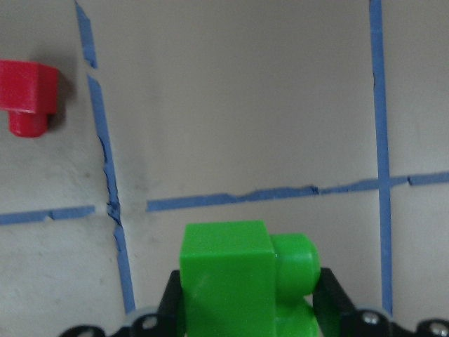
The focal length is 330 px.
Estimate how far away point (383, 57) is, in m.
0.274
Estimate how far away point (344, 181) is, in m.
0.288
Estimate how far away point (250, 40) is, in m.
0.270
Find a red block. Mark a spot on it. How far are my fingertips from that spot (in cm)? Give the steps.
Where the fingertips would meet: at (249, 286), depth ≈ 16.0 cm
Red block: at (29, 83), depth ≈ 24.1 cm
Ahead = object depth - fingertip depth = 24.1 - 16.0 = 8.1 cm
Right of the fingertips ≈ -15.8 cm
Down from the fingertips ≈ -12.0 cm
Total distance = √(ahead² + right² + down²) = √(8.1² + (-15.8)² + (-12.0)²) = 21.4 cm
